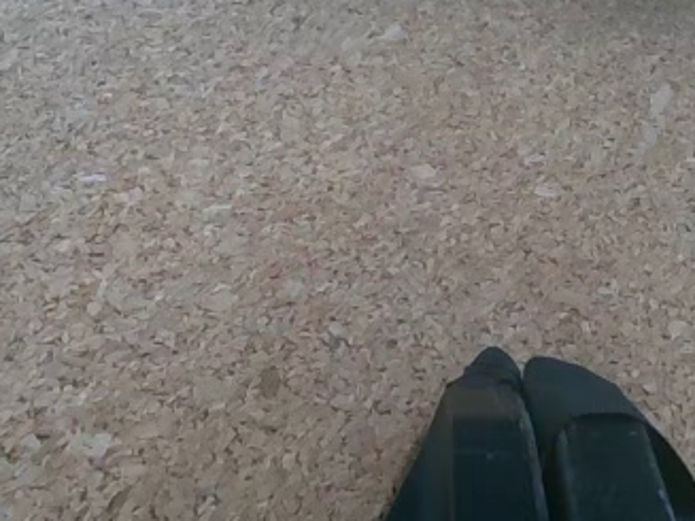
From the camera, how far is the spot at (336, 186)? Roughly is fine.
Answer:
13cm
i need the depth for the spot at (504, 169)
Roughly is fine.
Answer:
13cm
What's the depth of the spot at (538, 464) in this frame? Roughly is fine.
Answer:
7cm
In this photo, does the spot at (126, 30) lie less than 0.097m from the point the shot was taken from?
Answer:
no
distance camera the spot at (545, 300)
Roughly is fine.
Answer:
11cm
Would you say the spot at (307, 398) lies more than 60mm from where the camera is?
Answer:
yes
